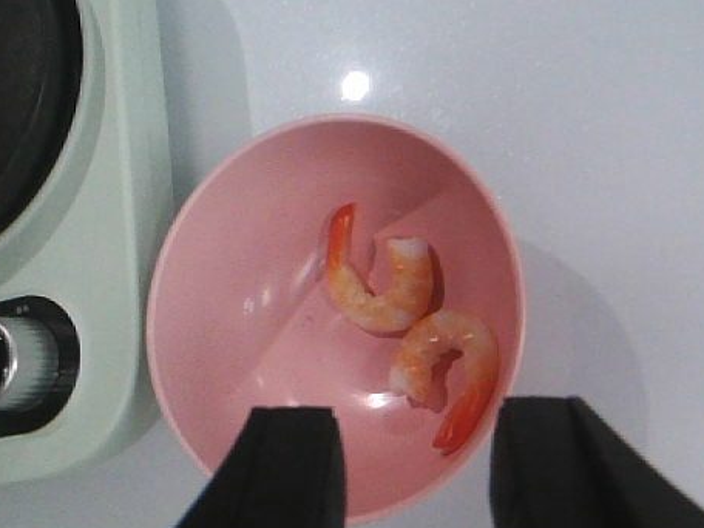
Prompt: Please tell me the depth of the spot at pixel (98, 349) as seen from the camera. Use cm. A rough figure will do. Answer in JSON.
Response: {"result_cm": 28}

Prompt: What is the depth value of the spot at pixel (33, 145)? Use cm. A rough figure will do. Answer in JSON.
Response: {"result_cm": 29}

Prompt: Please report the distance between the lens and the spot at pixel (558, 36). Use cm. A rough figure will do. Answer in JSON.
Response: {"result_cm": 29}

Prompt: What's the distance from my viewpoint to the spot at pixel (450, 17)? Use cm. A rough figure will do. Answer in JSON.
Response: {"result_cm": 31}

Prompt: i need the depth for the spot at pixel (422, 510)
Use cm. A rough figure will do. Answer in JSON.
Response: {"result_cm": 28}

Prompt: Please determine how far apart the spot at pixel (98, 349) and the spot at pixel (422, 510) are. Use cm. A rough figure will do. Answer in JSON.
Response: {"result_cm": 13}

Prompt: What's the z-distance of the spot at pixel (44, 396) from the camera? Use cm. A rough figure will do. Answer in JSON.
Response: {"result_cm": 28}

